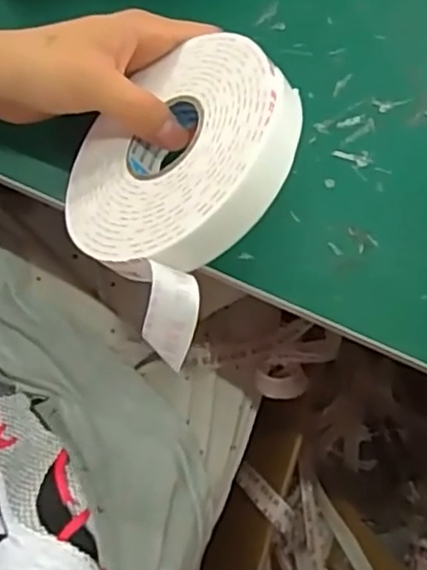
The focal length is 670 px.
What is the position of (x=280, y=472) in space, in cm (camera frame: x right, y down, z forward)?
(6.0, 16.1, 64.3)

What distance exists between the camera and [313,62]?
35.6 centimetres

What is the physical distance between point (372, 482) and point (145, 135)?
72.5 centimetres

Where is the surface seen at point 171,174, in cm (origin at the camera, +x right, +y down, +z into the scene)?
(-1.7, -4.5, 27.0)

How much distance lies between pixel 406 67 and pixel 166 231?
7.56 inches

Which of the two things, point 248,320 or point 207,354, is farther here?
point 248,320

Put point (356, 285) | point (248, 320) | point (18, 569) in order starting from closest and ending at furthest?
point (18, 569)
point (356, 285)
point (248, 320)

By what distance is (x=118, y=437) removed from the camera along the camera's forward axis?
507mm

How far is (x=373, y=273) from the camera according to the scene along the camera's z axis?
344mm

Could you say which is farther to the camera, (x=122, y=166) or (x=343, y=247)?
(x=343, y=247)

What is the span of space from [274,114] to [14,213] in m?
0.322

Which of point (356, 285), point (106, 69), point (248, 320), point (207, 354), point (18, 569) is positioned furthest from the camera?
point (248, 320)

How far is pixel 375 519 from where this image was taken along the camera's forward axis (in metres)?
0.887

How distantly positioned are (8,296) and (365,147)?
10.77 inches

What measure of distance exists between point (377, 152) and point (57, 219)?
269mm

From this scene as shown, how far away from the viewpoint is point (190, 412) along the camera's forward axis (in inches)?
20.63

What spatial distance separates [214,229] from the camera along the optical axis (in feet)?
0.827

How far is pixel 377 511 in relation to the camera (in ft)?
2.918

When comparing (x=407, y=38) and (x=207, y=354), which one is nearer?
(x=407, y=38)

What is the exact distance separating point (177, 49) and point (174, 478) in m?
0.315

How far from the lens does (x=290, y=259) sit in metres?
0.344

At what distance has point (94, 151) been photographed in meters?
0.313

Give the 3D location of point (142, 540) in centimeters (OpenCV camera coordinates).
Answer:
(-4.7, 16.5, 49.0)
